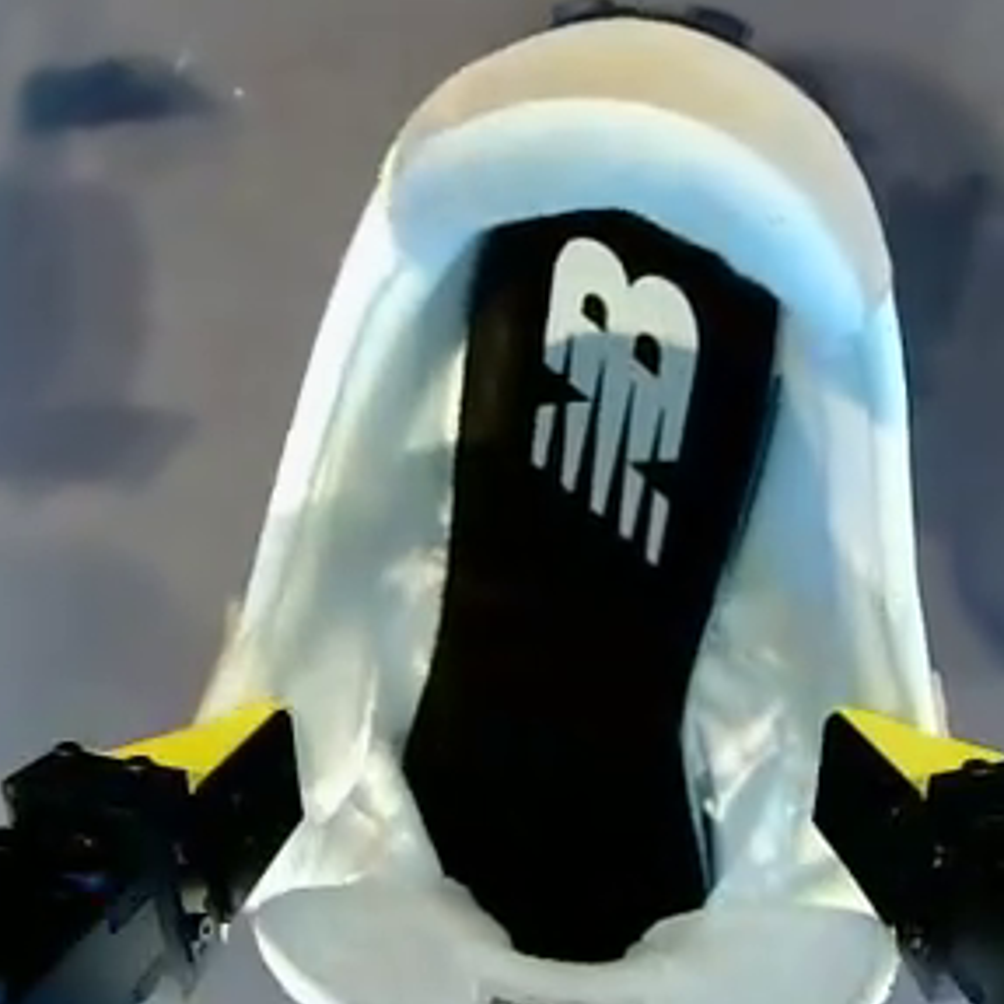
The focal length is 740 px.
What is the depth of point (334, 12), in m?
0.159
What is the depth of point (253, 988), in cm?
25.8
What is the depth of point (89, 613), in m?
0.208
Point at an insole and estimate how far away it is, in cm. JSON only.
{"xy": [624, 344], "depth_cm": 13.3}
